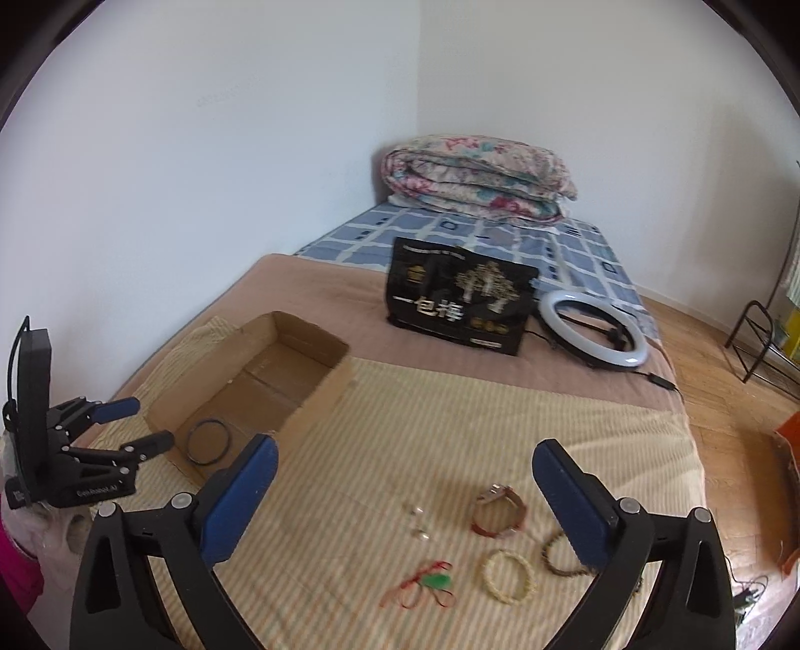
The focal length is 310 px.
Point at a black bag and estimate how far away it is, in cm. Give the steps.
Location: (465, 296)
Edges: (388, 277), (530, 313)
Apparent size = √((530 − 388)² + (313 − 277)²) = 146 px
Actual size ≈ 23.2 cm
Distance from the camera = focal length × actual size / apparent size = 310 × 23.2 / 146 = 49.3 cm
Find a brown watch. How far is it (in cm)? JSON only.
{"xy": [498, 490], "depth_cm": 28.8}
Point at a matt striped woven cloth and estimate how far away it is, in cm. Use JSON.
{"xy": [329, 540], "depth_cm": 26.1}
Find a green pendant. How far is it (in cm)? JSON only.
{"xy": [437, 581], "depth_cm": 23.2}
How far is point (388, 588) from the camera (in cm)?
22.7
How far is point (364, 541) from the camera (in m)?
0.26
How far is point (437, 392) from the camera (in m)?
0.42
